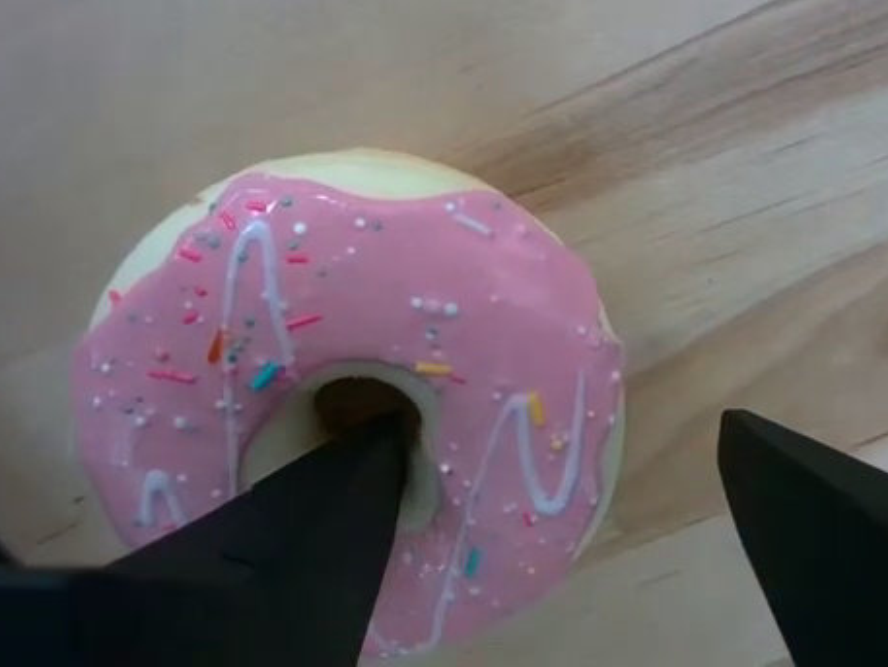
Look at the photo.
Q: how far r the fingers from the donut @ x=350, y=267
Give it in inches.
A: about 2.0 in
